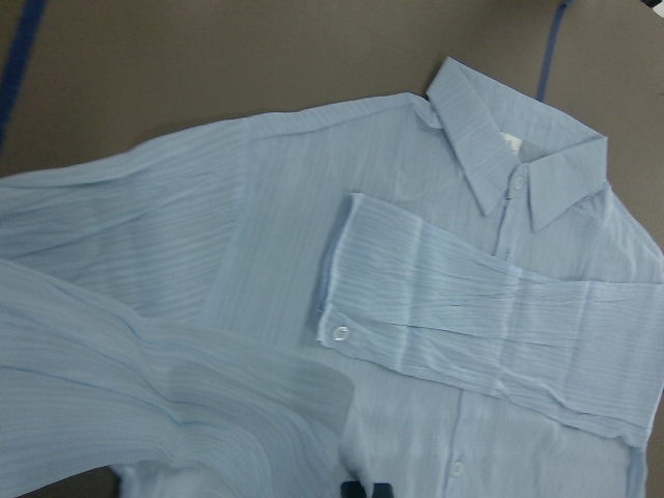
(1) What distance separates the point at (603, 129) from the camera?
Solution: 0.493 meters.
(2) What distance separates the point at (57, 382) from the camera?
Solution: 0.239 meters.
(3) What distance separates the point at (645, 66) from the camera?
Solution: 0.521 meters.
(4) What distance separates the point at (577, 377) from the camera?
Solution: 0.479 meters.
